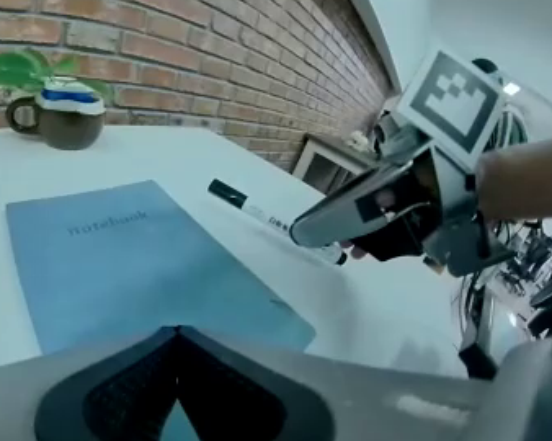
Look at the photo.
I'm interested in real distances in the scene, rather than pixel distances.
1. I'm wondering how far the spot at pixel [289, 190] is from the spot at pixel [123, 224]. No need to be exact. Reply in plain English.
A straight line from the spot at pixel [123, 224] to the spot at pixel [289, 190] would be 12 inches long.
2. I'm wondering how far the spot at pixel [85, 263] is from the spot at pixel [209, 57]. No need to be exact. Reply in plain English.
A straight line from the spot at pixel [209, 57] to the spot at pixel [85, 263] would be 27 inches long.
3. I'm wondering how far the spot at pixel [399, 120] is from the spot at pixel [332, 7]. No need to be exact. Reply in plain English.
A straight line from the spot at pixel [332, 7] to the spot at pixel [399, 120] would be 45 inches long.
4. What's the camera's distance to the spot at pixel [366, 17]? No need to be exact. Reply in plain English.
The range from the camera to the spot at pixel [366, 17] is 43 inches.
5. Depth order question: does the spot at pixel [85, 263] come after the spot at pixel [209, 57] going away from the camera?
No.
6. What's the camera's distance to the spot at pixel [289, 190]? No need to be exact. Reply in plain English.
The range from the camera to the spot at pixel [289, 190] is 17 inches.
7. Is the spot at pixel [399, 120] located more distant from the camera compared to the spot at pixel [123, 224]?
Yes.
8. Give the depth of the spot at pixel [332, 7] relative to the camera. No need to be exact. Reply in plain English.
Along the camera's viewing axis, the spot at pixel [332, 7] is 37 inches out.
